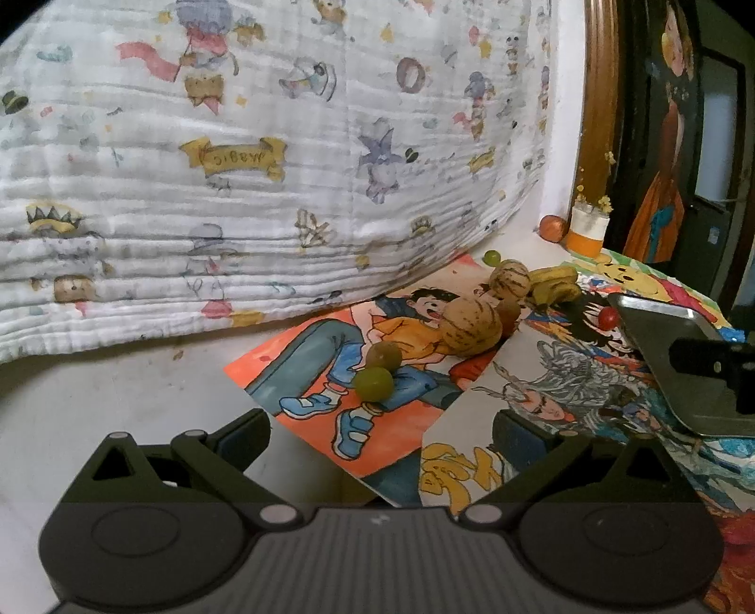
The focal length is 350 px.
Q: Tell me how far into the scene the green grape at x=374, y=384 sits, measured from the camera.
A: 24.2 cm.
Q: Tell me how far into the scene the white quilted cloth at x=236, y=166 sits, measured from the camera.
A: 19.0 cm.
Q: How far off is the white quilted cloth at x=236, y=166 from the green grape at x=374, y=384?
A: 17.3 cm.
Q: width of the green grape at x=374, y=384?
A: 2.8 cm.
